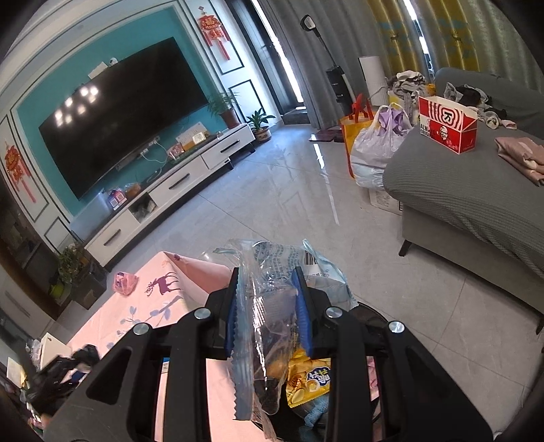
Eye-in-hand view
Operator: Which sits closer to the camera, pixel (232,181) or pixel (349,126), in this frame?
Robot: Closer: pixel (349,126)
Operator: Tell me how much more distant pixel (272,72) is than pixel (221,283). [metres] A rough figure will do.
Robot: Looks like 1.4 meters.
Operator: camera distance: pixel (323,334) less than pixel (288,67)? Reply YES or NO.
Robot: YES
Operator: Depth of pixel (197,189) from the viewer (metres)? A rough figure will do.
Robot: The camera is 2.0 meters from pixel (197,189).
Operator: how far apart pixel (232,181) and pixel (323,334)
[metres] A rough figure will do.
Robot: Roughly 1.8 meters in a straight line.
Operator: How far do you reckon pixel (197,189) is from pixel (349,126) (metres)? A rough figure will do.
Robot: About 1.5 meters.
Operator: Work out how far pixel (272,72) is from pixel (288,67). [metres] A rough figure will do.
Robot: Roughly 0.2 meters in a straight line.
